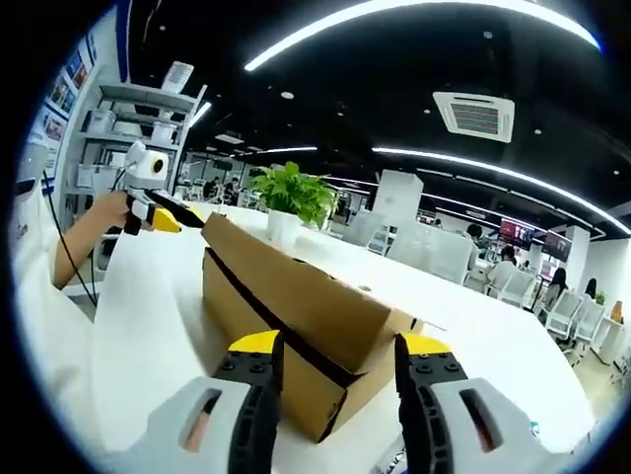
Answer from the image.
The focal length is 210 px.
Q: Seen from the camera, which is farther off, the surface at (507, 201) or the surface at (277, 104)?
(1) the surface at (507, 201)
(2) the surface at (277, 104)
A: (1)
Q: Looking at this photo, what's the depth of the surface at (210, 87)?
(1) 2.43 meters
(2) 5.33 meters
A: (1)
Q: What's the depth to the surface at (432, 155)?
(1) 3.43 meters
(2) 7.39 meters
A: (1)
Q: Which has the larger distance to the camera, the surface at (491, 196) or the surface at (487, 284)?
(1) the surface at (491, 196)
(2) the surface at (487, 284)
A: (1)
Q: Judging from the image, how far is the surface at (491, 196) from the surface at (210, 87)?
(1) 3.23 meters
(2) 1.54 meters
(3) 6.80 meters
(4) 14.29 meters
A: (3)
